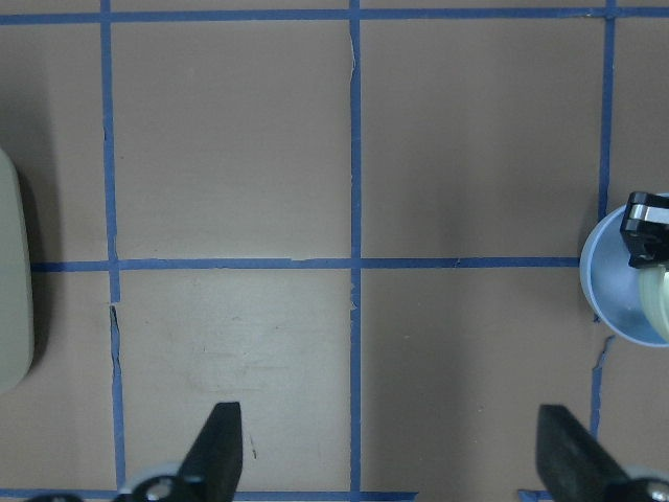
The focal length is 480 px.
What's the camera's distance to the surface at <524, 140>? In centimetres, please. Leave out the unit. 46.9
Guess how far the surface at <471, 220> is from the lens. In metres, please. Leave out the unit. 0.477
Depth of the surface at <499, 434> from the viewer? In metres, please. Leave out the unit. 0.492
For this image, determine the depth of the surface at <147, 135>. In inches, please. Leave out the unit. 18.8
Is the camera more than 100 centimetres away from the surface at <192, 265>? No
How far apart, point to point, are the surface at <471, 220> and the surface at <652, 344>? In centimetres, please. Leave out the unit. 19.4
